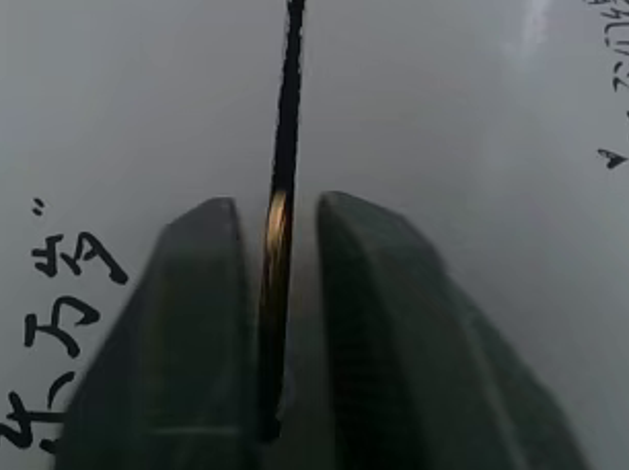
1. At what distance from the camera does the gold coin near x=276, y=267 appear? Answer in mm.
The gold coin near x=276, y=267 sits about 105 mm away.
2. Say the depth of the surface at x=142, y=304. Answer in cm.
The depth is 7.4 cm.
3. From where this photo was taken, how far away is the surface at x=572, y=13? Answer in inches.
Depth: 5.2 in.
